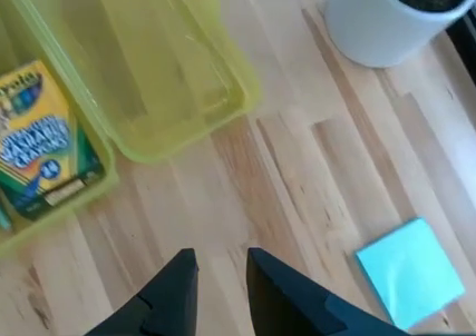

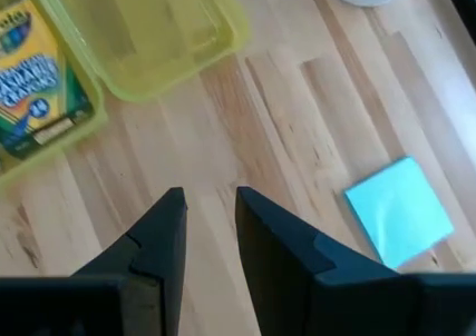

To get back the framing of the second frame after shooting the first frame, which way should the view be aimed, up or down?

down

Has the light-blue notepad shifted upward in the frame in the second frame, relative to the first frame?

yes

